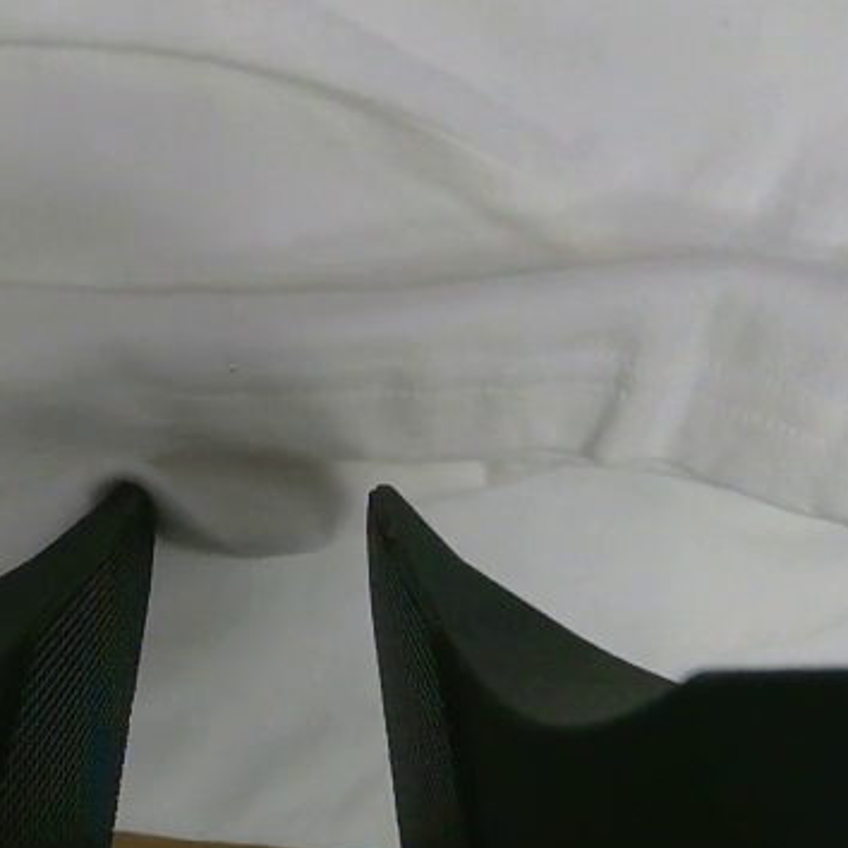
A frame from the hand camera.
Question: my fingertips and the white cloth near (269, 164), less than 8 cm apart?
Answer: Yes

